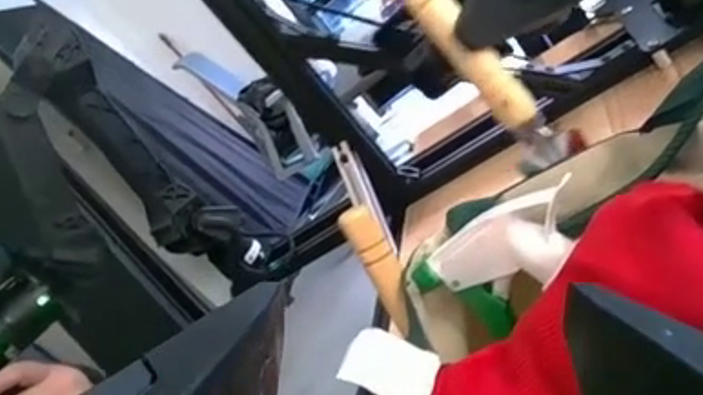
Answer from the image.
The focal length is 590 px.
**Question:** What's the additional depth of the spot at column 102, row 197 compared with the spot at column 248, row 39 (metres)?
**Answer:** Approximately 2.36 m.

**Question:** So how far is the spot at column 234, row 197 from the spot at column 132, row 215 (metres)?
**Answer:** About 0.52 m apart.

**Question:** Distance of the spot at column 168, row 68 from the lens (metres)?
**Answer:** That's 3.51 m.

**Question:** Give an estimate of the distance between the spot at column 137, row 13 and the spot at column 102, row 197. (in metres)
**Answer:** Around 1.16 m.

**Question:** Need depth of the spot at column 132, row 215 from the camera. (in metres)
**Answer:** It's 3.05 m away.

